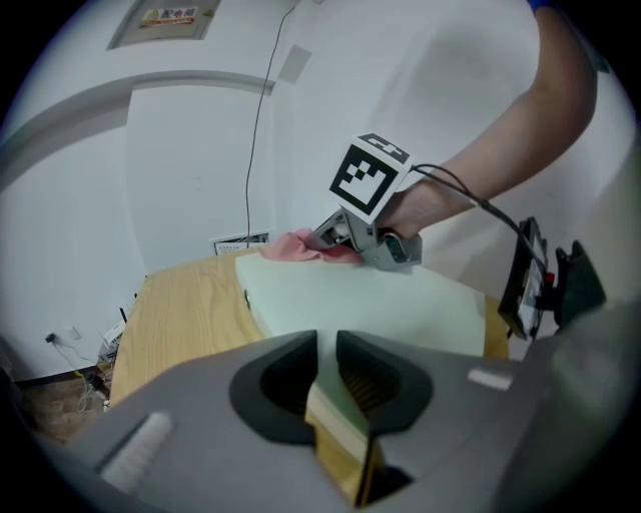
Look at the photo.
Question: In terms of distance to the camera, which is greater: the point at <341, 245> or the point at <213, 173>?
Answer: The point at <213, 173>.

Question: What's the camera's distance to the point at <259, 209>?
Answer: Approximately 71.3 cm.

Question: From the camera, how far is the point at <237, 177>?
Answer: Approximately 59.9 cm.

